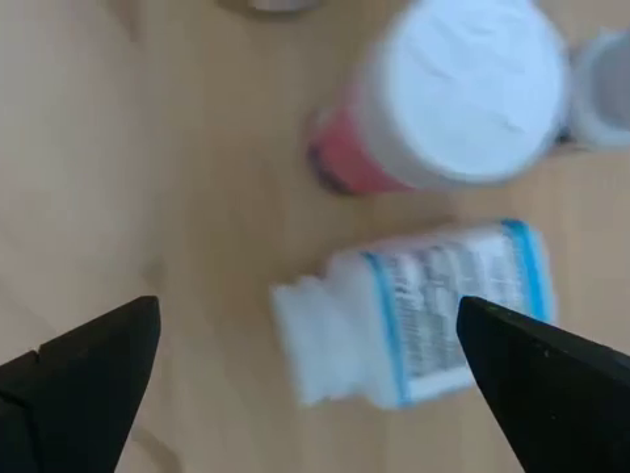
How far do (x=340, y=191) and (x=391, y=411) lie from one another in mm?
88

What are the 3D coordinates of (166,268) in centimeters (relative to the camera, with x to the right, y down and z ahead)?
(-5.3, 1.1, 14.7)

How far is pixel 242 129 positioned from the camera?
0.493 feet

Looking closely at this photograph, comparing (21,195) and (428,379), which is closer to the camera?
(428,379)

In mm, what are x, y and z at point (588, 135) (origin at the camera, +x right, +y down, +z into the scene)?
(83, -31, 138)

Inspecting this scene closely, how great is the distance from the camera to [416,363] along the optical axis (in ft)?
0.416

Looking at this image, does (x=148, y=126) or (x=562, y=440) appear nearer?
(x=562, y=440)

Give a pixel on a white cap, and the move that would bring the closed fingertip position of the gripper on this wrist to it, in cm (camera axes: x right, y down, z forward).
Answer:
(454,97), offset (2.6, -4.5, -2.7)

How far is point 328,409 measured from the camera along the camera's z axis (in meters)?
0.163

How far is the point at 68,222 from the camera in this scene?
178 millimetres

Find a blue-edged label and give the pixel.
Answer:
(415, 322)

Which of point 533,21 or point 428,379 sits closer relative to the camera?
point 533,21

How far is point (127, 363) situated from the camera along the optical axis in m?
0.084

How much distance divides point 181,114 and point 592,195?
16.6 cm

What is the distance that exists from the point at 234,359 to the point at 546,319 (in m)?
0.104

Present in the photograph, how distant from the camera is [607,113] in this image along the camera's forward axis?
0.127 metres

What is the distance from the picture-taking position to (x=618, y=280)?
189 mm

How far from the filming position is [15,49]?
17.0 cm

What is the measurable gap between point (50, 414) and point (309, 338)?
0.080 metres
